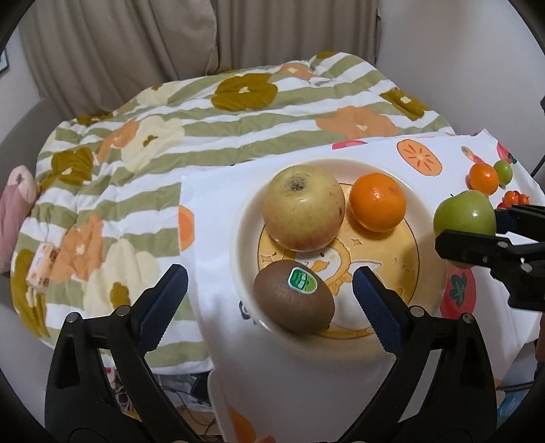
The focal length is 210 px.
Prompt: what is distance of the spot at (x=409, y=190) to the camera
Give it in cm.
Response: 18.5cm

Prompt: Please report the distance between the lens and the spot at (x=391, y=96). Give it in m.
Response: 0.722m

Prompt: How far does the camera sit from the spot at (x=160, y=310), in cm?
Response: 7.4cm

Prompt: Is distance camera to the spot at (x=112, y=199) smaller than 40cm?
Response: No

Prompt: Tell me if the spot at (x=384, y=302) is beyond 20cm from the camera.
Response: No

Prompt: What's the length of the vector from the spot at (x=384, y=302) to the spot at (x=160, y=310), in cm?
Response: 9.6cm

